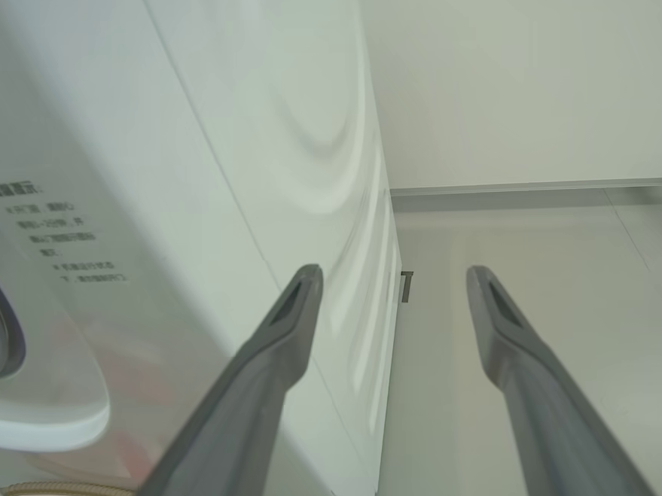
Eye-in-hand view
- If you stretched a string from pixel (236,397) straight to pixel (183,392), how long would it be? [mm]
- 167 mm
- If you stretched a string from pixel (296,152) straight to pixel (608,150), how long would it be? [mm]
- 716 mm
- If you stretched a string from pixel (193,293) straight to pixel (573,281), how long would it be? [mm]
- 685 mm
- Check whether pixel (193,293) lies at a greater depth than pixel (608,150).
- No
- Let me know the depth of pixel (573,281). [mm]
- 623 mm
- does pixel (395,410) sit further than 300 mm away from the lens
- Yes
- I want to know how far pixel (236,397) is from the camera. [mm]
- 68 mm
